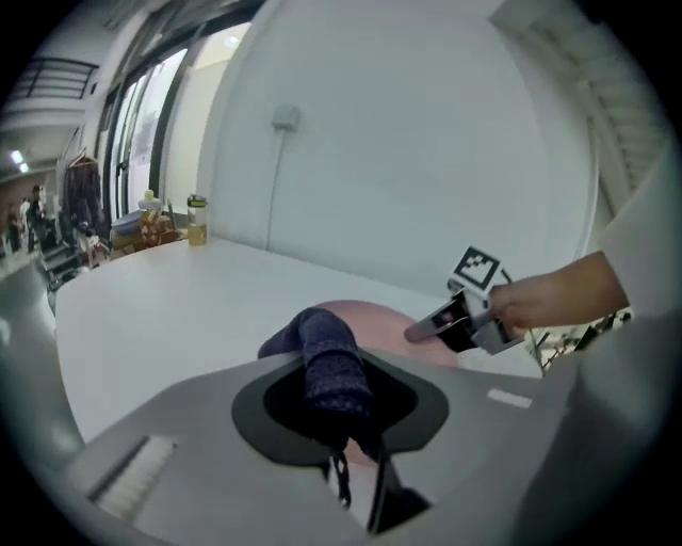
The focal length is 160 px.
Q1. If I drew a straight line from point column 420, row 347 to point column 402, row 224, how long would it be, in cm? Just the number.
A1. 43.8

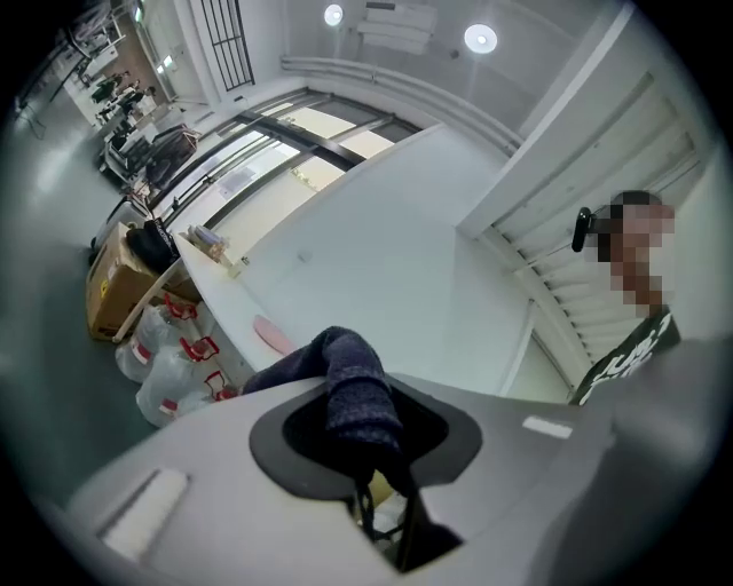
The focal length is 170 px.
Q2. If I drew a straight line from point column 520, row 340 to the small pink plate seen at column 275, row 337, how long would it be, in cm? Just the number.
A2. 200.2

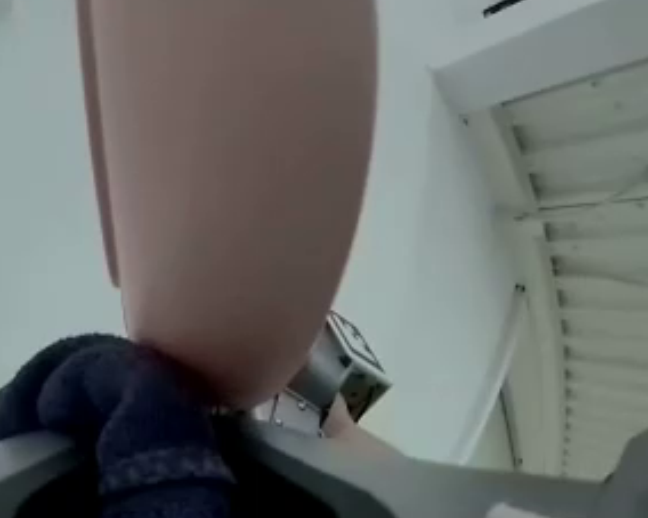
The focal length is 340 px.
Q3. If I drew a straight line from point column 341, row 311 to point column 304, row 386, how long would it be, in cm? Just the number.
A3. 67.8

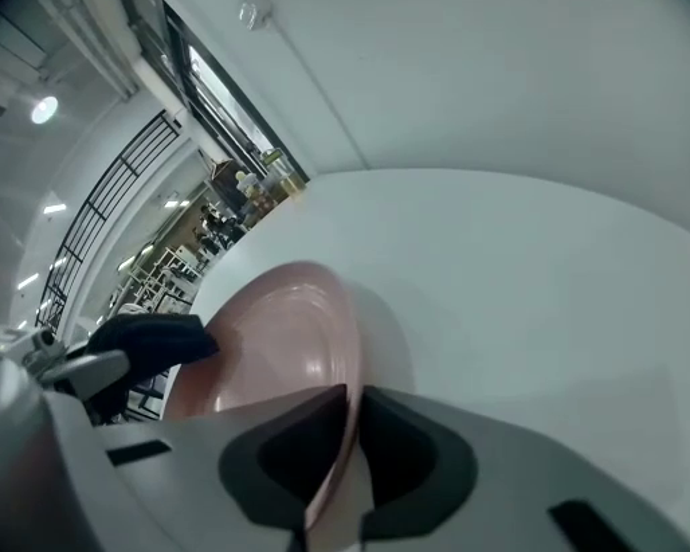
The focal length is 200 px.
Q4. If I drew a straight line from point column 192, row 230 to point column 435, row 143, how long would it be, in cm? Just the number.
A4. 532.9

